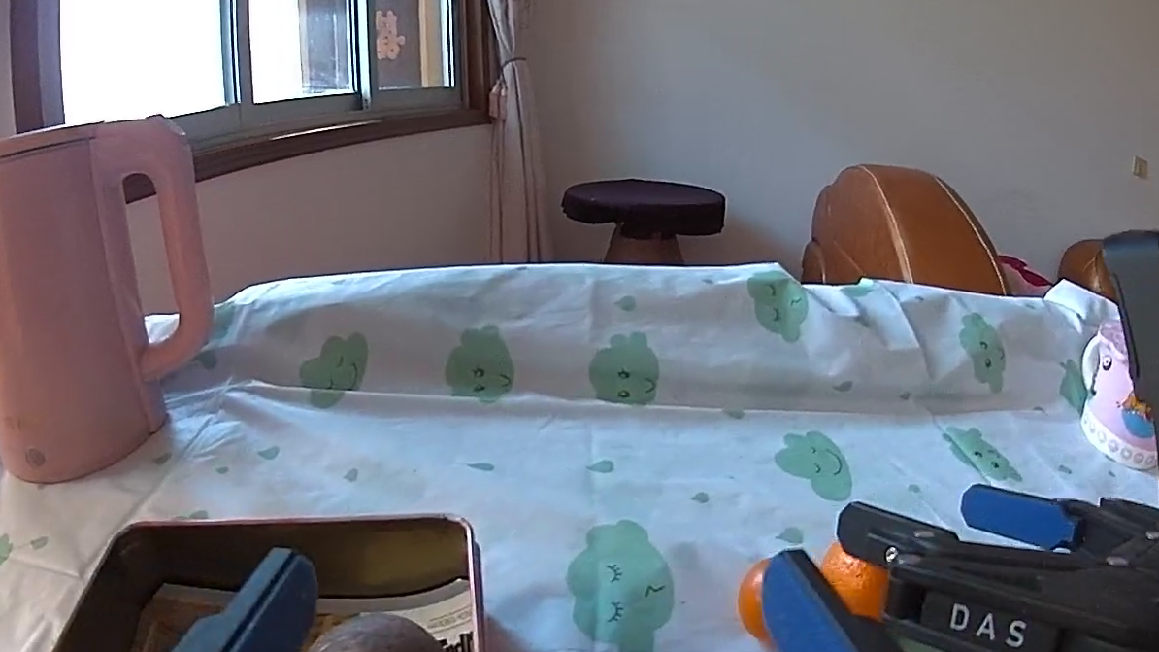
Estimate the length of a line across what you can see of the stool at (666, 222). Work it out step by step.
Actual span ≈ 52.8 cm
Edges: (574, 220), (724, 224)
Span in pixels = sqrt((724 - 574)^2 + (224 - 220)^2) = 150 px
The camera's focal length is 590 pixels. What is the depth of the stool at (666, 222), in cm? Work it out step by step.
Depth = focal length * actual span / span in pixels = 590 * 52.8 / 150 = 207.7 cm
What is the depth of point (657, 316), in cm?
38.4
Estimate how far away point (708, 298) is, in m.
0.388
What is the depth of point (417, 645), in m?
0.162
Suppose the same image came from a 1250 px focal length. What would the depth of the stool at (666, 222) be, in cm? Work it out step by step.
Depth = focal length * actual span / span in pixels = 1250 * 52.8 / 150 = 440.0 cm
